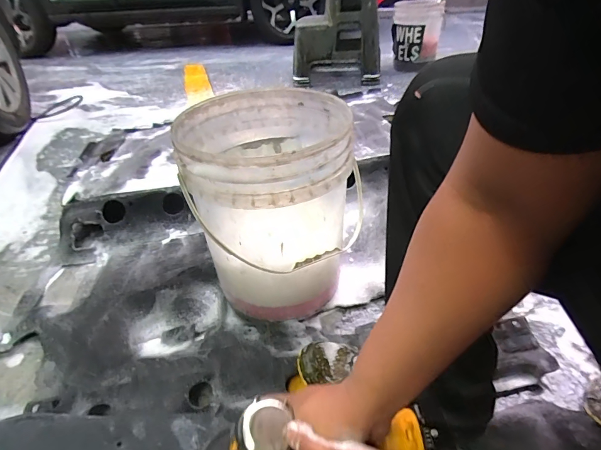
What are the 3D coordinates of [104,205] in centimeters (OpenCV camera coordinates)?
(-52.6, -5.3, 98.2)

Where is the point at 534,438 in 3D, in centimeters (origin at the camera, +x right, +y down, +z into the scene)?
(34.6, 31.6, 54.3)

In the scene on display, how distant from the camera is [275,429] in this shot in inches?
14.69

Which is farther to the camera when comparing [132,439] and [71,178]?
[71,178]

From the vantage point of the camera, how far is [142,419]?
0.530 meters

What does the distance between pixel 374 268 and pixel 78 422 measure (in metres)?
0.632

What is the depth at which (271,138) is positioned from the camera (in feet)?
2.527

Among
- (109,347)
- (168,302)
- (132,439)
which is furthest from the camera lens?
(168,302)

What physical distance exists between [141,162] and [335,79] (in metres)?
1.391

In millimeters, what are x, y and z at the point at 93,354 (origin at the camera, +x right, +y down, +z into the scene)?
(-378, 236, 671)

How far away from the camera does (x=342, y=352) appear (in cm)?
61.0

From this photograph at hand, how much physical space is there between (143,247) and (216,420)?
55.7 centimetres

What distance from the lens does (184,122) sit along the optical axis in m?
0.628

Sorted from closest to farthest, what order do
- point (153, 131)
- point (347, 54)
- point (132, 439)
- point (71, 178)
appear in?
point (132, 439) → point (71, 178) → point (153, 131) → point (347, 54)

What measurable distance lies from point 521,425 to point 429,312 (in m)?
0.396

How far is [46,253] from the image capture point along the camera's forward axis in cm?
99.3

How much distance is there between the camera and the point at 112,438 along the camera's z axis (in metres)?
0.502

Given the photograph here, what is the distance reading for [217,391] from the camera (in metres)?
0.599

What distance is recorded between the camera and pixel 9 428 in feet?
1.620

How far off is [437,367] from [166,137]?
139.4 centimetres

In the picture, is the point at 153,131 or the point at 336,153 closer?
the point at 336,153

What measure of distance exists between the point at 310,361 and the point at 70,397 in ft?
1.291

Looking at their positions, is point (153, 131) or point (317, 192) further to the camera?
point (153, 131)
